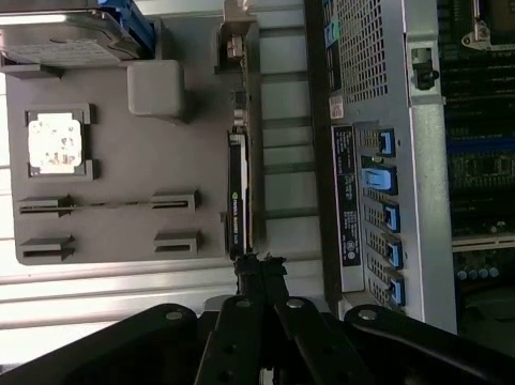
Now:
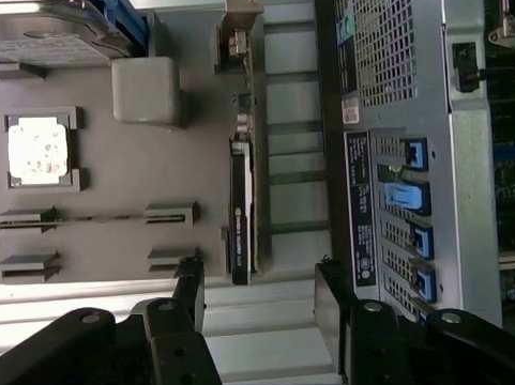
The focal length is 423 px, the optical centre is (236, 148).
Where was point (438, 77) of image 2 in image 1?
[401, 77]
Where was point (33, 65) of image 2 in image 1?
[52, 66]
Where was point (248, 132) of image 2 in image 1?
[244, 125]
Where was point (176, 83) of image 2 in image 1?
[181, 83]
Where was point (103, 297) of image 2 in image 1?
[113, 277]
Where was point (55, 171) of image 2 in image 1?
[70, 162]
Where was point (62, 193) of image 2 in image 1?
[77, 181]
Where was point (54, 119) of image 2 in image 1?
[69, 114]
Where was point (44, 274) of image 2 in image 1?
[61, 254]
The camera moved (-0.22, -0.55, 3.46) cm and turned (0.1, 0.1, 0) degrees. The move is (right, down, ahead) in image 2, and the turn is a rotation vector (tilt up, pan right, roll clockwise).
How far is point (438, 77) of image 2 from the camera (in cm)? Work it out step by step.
Match in image 1: (401, 77)
Lens distortion: small
With the camera's turn undone = (401, 77) rotated by (-0.1, -0.1, 0) degrees = (400, 78)
Disparity in x = 400 - 438 = -38 px
Pixels from centre = 400 - 236 = 164 px
Depth = (focal length * move right - pixels from centre * move ahead) / disparity = (423 * (-0.22) - 164 * 3.46) / (-38) = (-93.06 - 567.44) / (-38) = -660.5 / (-38) = 17.4 cm
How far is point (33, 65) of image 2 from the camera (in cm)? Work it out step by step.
Match in image 1: (52, 66)
Lens distortion: small
With the camera's turn undone = (52, 66) rotated by (-0.1, -0.1, 0) degrees = (51, 67)
Disparity in x = 51 - 33 = 18 px
Pixels from centre = 51 - 236 = -185 px
Depth = (focal length * move right - pixels from centre * move ahead) / disparity = (423 * (-0.22) - (-185) * 3.46) / 18 = (-93.06 - (-640.1)) / 18 = 547.04 / 18 = 30.4 cm
